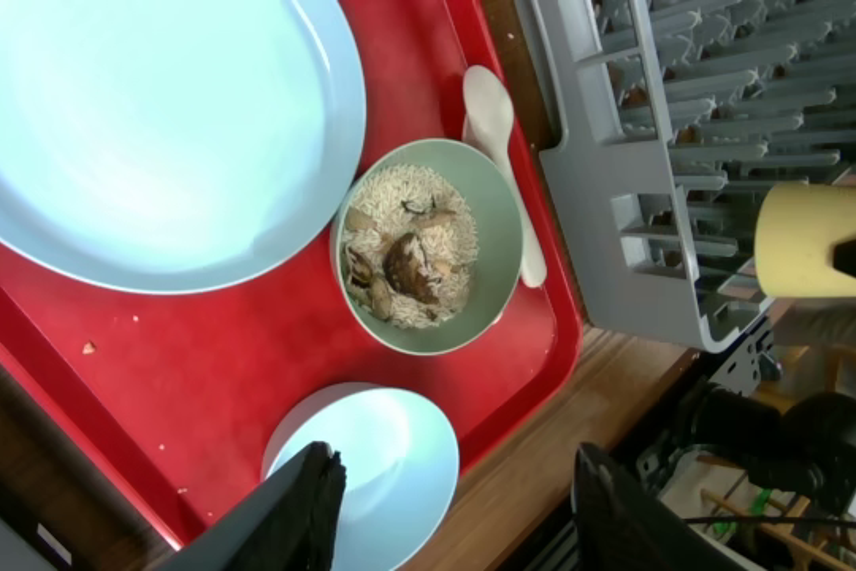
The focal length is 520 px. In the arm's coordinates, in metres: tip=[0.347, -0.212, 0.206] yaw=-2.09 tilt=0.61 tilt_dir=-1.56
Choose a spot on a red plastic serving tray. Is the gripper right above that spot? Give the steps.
Red plastic serving tray: pixel (168, 403)
Where the gripper would land: (250, 290)
Offset right in the image: about -0.043 m
Offset up in the image: about -0.057 m
Image right, in the arm's axes = (cos(yaw), sin(yaw)) = (cos(-2.09), sin(-2.09)) = (-0.496, -0.868)
Image up, in the arm's axes = (-sin(yaw), cos(yaw)) = (0.868, -0.496)
Move = offset right * image right + offset up * image up = -0.043 * (-0.496, -0.868) + (-0.057) * (0.868, -0.496) = (-0.028, 0.066) m
Target = tip + move = (0.347, -0.212) + (-0.028, 0.066) = (0.319, -0.146) m
Length of the move = sqrt((-0.028)^2 + 0.066^2) = 0.072 m
Lined up (within 0.02 m)? 0.072 >= 0.02, so no
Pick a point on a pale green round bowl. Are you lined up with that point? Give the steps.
Pale green round bowl: pixel (465, 167)
Where the gripper would land: (250, 290)
Offset right in the image: about 0.118 m
Offset up in the image: about 0.069 m
Image right, in the arm's axes = (cos(yaw), sin(yaw)) = (cos(-2.09), sin(-2.09)) = (-0.496, -0.868)
Image up, in the arm's axes = (-sin(yaw), cos(yaw)) = (0.868, -0.496)
Move = offset right * image right + offset up * image up = 0.118 * (-0.496, -0.868) + 0.069 * (0.868, -0.496) = (0.001, -0.137) m
Target = tip + move = (0.347, -0.212) + (0.001, -0.137) = (0.348, -0.349) m
Length of the move = sqrt(0.001^2 + (-0.137)^2) = 0.137 m
Lined up (within 0.02 m)? 0.137 >= 0.02, so no
